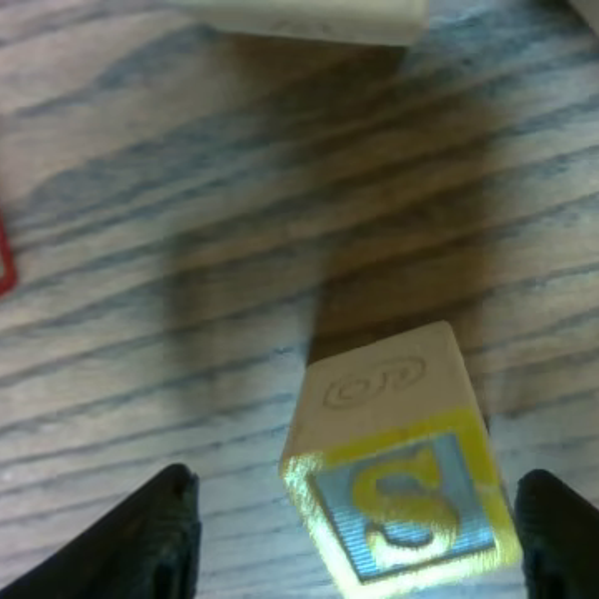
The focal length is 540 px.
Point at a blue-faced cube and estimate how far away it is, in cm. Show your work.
Pixel: (388, 471)
Opposite edges: (294, 502), (487, 439)
Apparent size = √((487 - 294)² + (502 - 439)²) = 203 px
True size ≈ 2.9 cm
Depth = focal length · true size / apparent size = 540 · 2.9 / 203 = 7.7 cm
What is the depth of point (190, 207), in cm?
9.6
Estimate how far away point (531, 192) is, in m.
0.094
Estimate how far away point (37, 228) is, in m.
0.097
